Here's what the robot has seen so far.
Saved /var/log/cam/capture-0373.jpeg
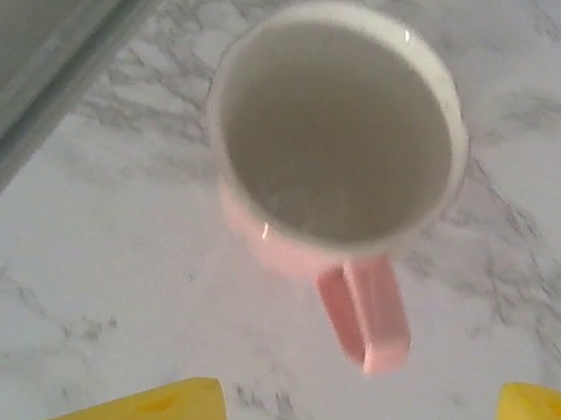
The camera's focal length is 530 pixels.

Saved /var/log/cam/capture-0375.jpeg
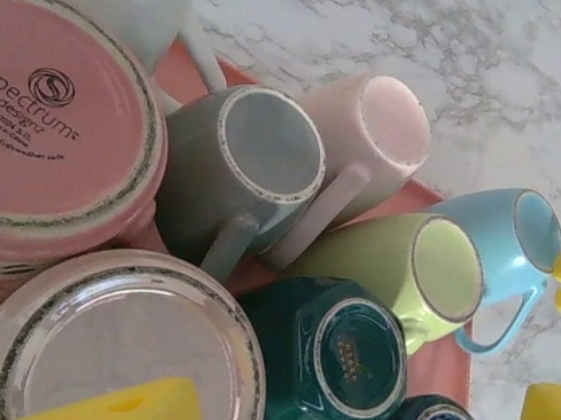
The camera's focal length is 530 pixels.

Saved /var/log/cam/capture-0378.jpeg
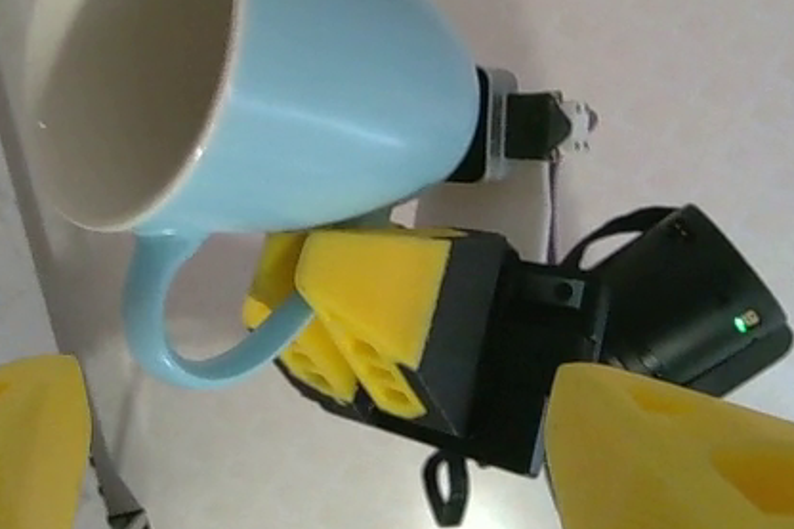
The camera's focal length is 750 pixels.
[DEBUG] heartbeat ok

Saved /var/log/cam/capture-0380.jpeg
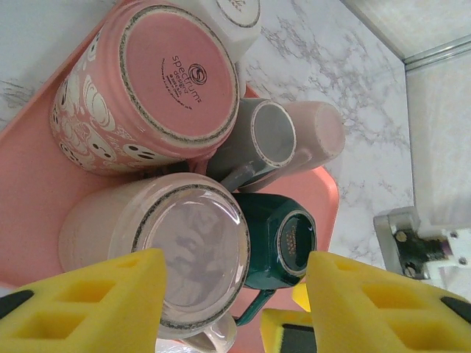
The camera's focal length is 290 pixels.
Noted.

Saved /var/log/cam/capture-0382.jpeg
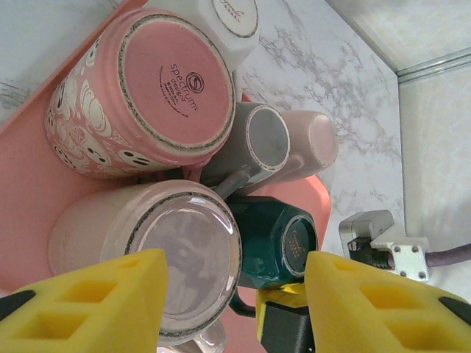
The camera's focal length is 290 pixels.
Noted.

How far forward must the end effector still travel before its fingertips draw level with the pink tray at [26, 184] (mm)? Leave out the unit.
99
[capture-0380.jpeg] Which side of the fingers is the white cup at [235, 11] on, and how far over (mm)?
3 left
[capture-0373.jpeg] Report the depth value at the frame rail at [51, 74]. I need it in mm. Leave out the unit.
259
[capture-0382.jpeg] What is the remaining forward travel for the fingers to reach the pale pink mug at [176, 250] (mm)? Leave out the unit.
39
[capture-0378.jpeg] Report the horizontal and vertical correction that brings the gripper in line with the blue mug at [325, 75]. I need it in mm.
0 right, 11 up
